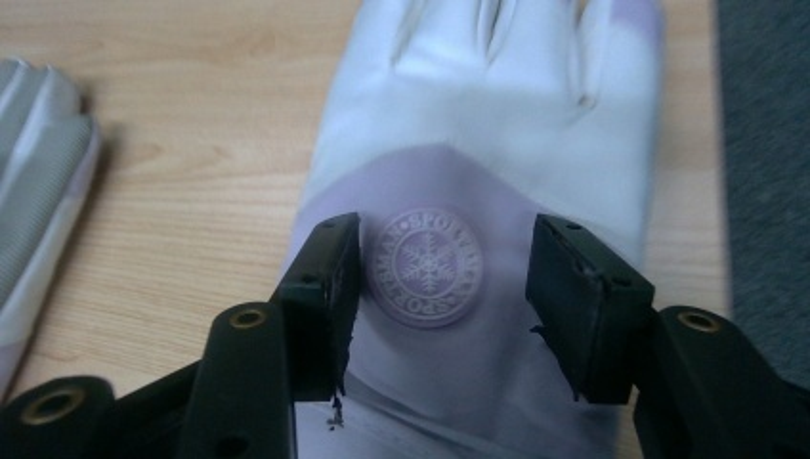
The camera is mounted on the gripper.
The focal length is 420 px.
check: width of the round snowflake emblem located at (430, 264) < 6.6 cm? Yes
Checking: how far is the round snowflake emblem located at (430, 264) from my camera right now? 10.0 cm
